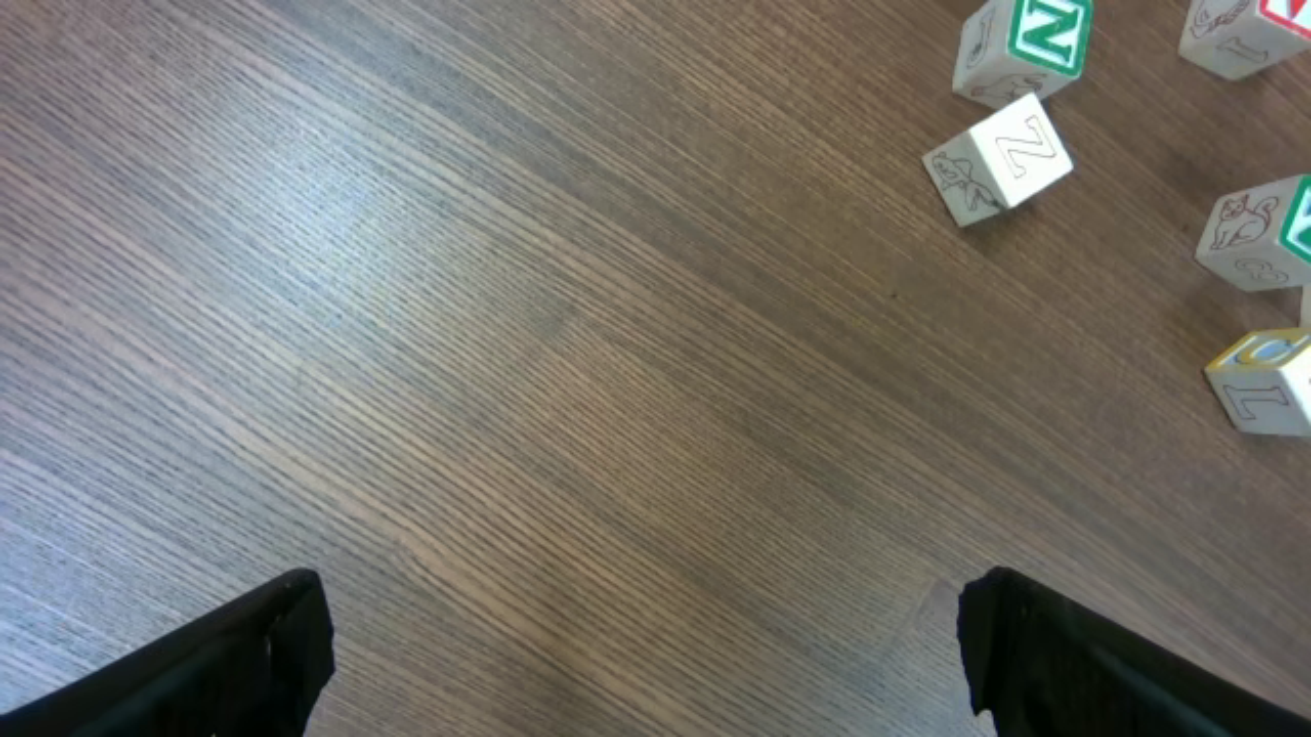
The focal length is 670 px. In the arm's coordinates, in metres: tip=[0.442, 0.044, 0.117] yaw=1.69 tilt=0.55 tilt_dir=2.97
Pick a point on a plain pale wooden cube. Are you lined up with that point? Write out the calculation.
Plain pale wooden cube: at (1004, 160)
Where the gripper would land: (587, 494)
Offset right in the image ≈ 0.137 m
Offset up in the image ≈ 0.115 m
Image right, in the arm's axes = (cos(yaw), sin(yaw)) = (cos(1.69), sin(1.69)) = (-0.119, 0.993)
Image up, in the arm's axes = (-sin(yaw), cos(yaw)) = (-0.993, -0.119)
Move = offset right * image right + offset up * image up = 0.137 * (-0.119, 0.993) + 0.115 * (-0.993, -0.119) = (-0.130, 0.122) m
New position = tip + move = (0.442, 0.044) + (-0.130, 0.122) = (0.312, 0.166) m
Distance to move = sqrt((-0.130)^2 + 0.122^2) = 0.178 m
Lined up (within 0.02 m)? 0.178 >= 0.02, so no
